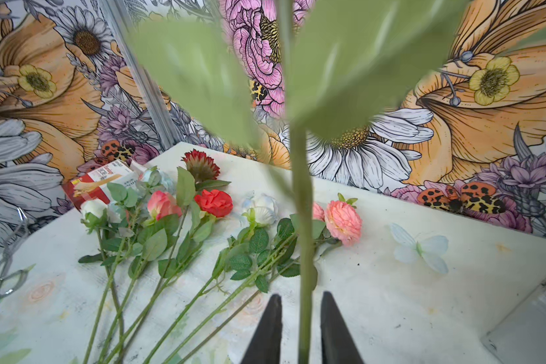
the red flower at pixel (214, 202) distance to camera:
463 millimeters
